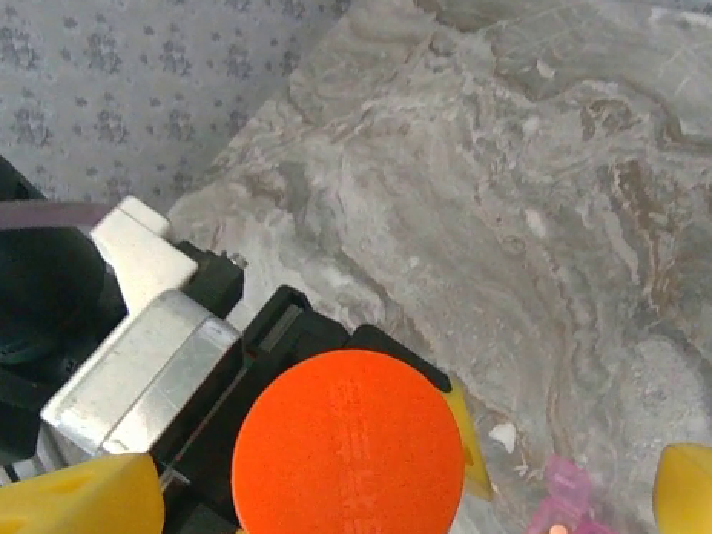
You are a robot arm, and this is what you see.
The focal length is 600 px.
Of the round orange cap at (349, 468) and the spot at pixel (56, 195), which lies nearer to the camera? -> the round orange cap at (349, 468)
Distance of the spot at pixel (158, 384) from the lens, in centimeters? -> 14.3 centimeters
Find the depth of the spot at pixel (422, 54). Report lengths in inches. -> 26.8 inches
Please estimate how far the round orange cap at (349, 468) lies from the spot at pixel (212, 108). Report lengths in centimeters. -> 76.3 centimeters
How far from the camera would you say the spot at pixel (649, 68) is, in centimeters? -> 51.8 centimeters
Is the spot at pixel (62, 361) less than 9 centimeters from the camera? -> no
